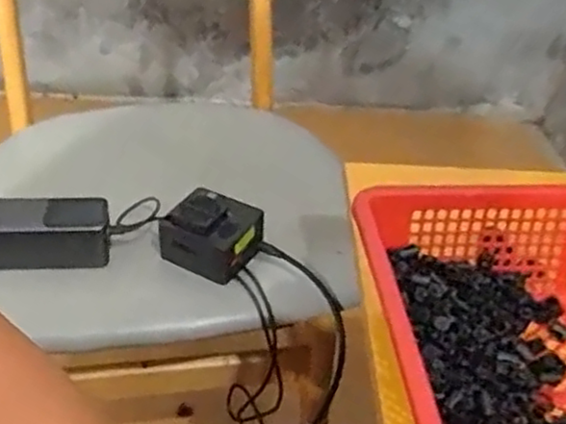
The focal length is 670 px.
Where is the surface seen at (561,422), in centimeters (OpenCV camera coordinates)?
(15.7, 12.0, 39.6)

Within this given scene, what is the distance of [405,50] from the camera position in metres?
1.59

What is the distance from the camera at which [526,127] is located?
5.473ft

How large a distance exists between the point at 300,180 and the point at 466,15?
38.86 inches

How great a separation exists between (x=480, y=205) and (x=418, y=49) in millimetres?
1252

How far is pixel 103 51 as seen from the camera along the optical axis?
1.52 metres

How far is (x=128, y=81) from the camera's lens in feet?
5.41

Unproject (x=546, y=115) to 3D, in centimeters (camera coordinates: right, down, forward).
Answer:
(61.2, -22.4, 165.8)

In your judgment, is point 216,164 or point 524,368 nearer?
point 524,368

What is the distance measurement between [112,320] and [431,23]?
3.973 ft

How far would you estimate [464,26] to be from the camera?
1.58 m

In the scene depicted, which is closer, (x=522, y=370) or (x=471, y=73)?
(x=522, y=370)

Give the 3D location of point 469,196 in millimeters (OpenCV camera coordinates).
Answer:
(117, -9, 443)

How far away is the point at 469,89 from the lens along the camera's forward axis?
166.9 centimetres

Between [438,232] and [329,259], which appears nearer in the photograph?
[438,232]

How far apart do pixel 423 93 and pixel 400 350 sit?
1.43m

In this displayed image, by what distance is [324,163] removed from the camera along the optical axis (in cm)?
79.1

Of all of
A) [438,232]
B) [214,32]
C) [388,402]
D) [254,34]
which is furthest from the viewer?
[214,32]

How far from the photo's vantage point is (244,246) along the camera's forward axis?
2.030 ft

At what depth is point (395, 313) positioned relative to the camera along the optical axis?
35.9 centimetres

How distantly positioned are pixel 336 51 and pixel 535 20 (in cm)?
43.5

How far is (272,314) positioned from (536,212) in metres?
0.26

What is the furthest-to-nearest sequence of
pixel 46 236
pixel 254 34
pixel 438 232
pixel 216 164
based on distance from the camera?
pixel 254 34, pixel 216 164, pixel 46 236, pixel 438 232
